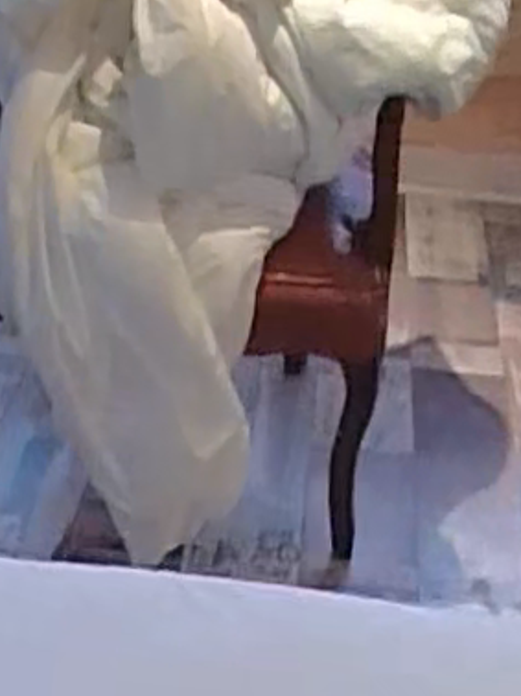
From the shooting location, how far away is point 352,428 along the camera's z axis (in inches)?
62.71

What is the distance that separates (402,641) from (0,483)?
3.330 ft

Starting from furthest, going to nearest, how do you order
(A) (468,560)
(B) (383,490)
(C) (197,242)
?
(B) (383,490) > (A) (468,560) > (C) (197,242)

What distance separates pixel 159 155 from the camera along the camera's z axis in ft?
4.85

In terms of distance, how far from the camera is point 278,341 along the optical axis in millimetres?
1517

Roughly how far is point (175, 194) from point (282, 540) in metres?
0.59

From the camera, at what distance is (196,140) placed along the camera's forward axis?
4.752 feet

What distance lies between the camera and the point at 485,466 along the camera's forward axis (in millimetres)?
2046

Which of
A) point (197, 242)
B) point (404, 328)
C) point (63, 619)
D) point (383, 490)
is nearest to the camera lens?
point (63, 619)

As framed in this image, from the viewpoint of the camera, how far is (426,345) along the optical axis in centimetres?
223.8

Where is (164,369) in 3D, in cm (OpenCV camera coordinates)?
(-11.6, 2.6, 148.0)

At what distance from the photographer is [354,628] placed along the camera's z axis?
0.96 metres

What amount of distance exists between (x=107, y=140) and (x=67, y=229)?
0.470ft

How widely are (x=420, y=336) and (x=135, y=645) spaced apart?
139.5cm

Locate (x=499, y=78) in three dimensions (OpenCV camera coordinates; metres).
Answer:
(0.485, -0.548, 2.501)

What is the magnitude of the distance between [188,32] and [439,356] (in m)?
1.03

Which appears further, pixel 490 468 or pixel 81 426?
pixel 490 468

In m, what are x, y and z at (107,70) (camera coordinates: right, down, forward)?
(-0.191, -0.345, 1.510)

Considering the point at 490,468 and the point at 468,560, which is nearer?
the point at 468,560

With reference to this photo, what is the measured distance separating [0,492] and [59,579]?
83.5cm

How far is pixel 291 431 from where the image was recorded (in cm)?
192.9

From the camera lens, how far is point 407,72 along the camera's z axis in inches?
56.48
